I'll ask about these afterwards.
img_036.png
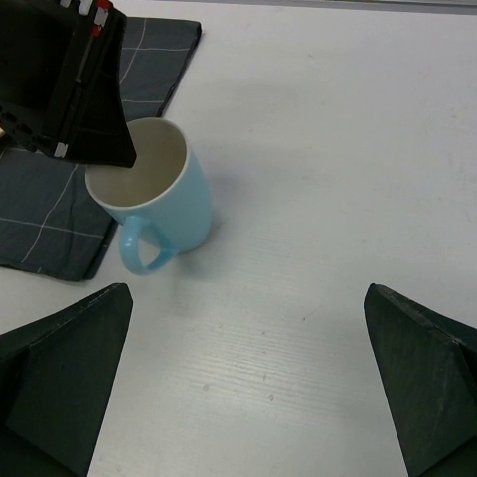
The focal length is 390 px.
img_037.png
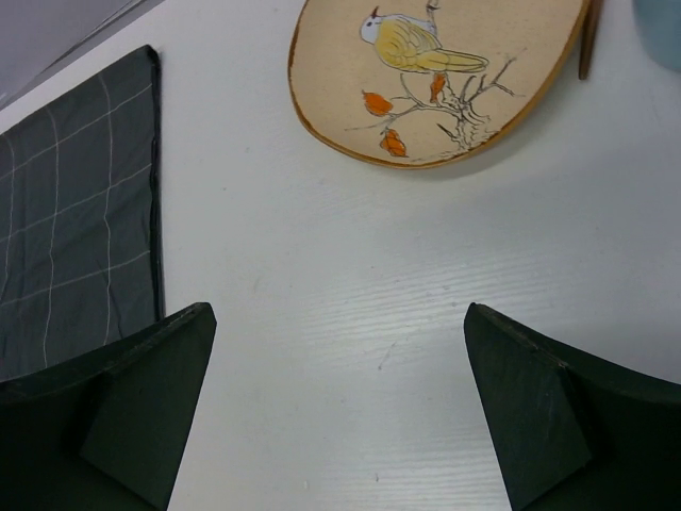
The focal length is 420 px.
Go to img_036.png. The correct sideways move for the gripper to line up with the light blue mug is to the left.
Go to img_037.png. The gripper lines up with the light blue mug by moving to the right.
